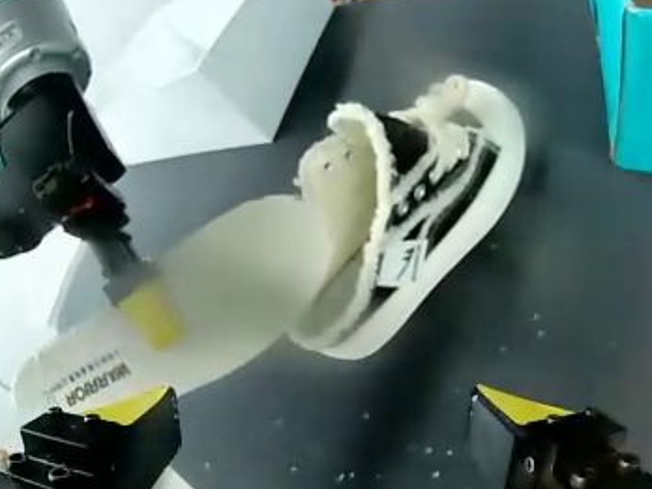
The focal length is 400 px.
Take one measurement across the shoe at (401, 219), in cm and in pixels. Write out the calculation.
Real span ≈ 13.4 cm
Opposite edges: (317, 143), (452, 265)
Span in the image = sqrt((452 - 317)^2 + (265 - 143)^2) = 182 px
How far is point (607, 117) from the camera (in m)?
0.266
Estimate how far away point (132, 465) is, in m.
0.077
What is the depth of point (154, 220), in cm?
55.6
